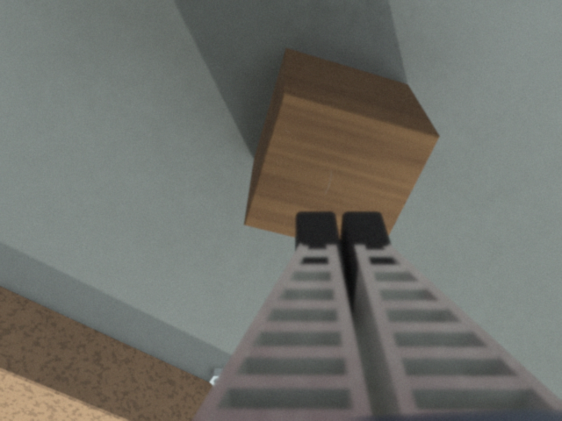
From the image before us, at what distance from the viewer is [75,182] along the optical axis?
19.0 cm

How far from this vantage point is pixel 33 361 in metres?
0.206

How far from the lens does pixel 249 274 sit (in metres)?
0.214

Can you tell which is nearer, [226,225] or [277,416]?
[277,416]

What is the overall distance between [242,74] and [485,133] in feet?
0.297

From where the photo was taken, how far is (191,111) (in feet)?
0.565

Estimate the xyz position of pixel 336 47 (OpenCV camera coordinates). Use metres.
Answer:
(0.019, -0.054, 0.159)

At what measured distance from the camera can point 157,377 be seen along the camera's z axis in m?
0.238

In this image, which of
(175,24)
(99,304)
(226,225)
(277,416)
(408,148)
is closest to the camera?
(277,416)

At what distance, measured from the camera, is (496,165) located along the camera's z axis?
181 mm

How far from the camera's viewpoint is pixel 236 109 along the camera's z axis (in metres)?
0.171

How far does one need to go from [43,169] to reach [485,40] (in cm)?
16.8

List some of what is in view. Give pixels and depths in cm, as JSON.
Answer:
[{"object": "cube", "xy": [336, 145], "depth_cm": 13.0}]

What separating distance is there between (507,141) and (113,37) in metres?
0.144

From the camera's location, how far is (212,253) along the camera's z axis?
20.8 centimetres

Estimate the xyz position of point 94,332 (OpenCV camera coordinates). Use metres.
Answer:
(-0.091, 0.060, 0.234)

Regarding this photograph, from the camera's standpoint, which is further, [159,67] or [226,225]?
[226,225]

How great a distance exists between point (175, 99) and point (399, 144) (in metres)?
0.084
